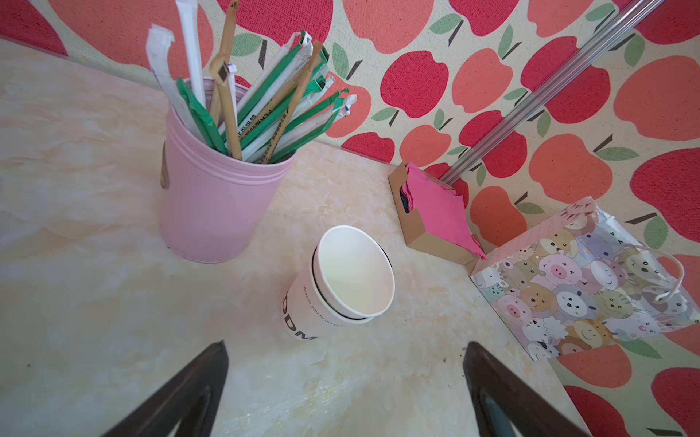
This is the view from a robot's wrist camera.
* **the white paper cup at (353, 272) lateral offset:** 0.012 m to the right
* **the white paper cup at (353, 272) camera range:** 0.255 m
